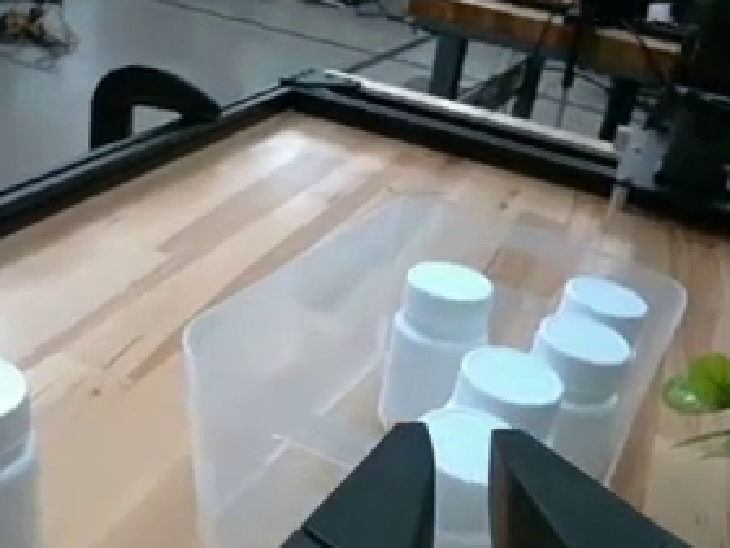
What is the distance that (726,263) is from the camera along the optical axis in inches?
24.44

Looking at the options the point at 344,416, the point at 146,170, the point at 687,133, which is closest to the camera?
the point at 344,416

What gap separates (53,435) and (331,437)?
0.112 metres

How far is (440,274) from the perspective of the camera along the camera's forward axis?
0.347 metres

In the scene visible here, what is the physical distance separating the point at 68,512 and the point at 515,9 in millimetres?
1672

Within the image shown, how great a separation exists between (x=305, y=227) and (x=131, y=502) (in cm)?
28.2

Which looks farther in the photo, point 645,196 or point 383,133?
point 383,133

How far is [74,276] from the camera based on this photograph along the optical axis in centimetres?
45.0

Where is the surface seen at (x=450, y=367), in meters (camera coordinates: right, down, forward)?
(0.035, 0.038, 0.339)

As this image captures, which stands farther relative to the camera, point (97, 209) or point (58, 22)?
point (58, 22)

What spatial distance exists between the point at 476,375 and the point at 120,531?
0.450 ft

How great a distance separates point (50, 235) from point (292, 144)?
0.865 ft

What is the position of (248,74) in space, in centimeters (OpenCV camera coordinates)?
(-50.4, -86.2, 373.1)

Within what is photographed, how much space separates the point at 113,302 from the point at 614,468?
0.260 metres

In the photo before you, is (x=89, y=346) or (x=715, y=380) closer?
(x=715, y=380)

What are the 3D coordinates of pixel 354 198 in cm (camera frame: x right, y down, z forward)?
(-0.7, -5.4, 62.0)

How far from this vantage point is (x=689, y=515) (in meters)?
0.347

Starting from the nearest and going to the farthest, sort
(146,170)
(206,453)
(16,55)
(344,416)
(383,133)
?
(206,453) → (344,416) → (146,170) → (383,133) → (16,55)

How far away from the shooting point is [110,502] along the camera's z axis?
30.6cm

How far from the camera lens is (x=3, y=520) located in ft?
0.806

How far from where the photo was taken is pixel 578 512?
7.8cm

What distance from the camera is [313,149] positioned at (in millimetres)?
704

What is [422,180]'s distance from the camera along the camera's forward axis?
681 mm
